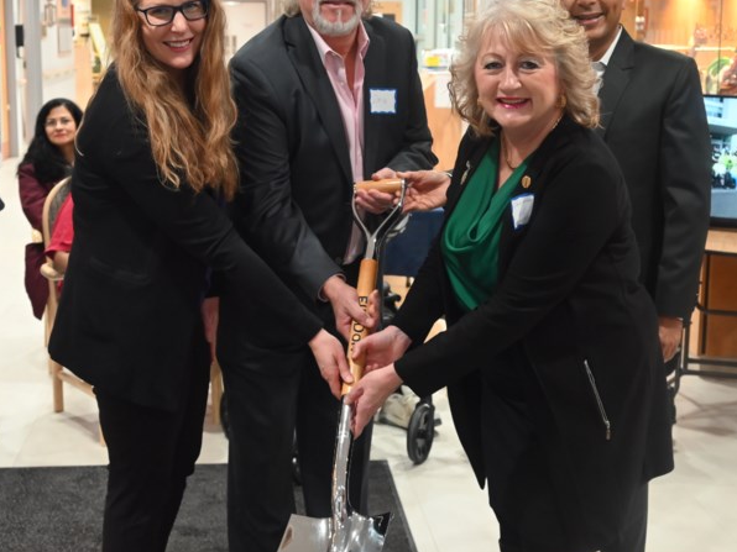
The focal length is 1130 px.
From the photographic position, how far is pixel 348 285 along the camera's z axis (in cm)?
235

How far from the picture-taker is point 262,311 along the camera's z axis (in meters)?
2.37

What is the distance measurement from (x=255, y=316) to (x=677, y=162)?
953mm

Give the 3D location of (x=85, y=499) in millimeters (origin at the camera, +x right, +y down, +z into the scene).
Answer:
(-901, 713, 3578)

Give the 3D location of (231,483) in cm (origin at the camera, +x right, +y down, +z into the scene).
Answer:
(-31, 47, 253)

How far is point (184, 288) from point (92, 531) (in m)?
1.43

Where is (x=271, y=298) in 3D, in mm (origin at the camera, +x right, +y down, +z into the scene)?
(-191, 44, 2211)

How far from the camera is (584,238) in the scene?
179cm

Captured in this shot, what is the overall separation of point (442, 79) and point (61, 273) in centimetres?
377

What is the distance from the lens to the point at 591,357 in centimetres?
186

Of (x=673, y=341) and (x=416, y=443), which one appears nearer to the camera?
(x=673, y=341)

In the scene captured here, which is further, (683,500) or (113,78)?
(683,500)

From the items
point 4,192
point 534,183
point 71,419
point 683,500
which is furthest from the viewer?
point 4,192

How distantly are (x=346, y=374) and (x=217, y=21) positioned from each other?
2.39ft

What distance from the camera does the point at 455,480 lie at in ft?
12.4

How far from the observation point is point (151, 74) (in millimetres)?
2068

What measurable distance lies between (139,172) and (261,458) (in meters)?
0.75

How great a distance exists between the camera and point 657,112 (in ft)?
7.89

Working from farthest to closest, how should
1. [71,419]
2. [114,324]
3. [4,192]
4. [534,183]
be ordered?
[4,192]
[71,419]
[114,324]
[534,183]

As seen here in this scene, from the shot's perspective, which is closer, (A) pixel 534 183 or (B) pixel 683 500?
(A) pixel 534 183

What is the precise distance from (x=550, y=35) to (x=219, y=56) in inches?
26.7

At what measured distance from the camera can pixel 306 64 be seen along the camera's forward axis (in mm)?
2402

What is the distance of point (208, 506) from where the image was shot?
3.53m
